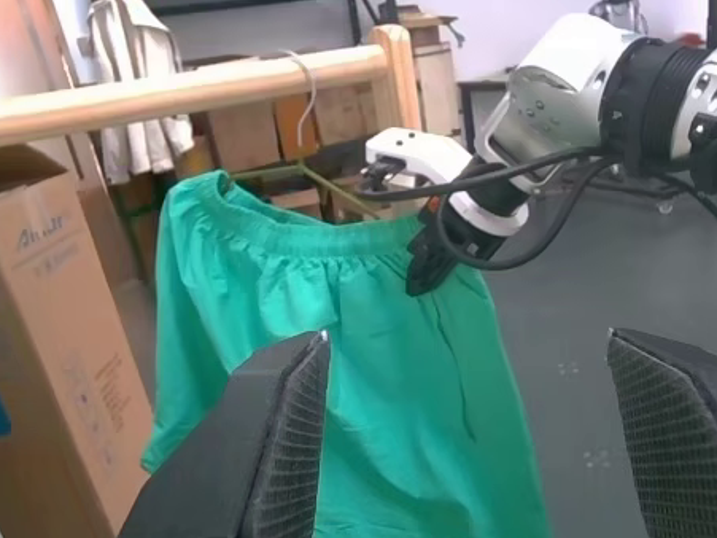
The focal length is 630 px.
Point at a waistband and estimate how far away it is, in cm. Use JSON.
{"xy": [279, 230], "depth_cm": 49.7}
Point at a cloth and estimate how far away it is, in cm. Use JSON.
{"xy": [430, 508], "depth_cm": 54.7}
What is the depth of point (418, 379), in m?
0.520
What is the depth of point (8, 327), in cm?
103.2
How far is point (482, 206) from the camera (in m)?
0.412
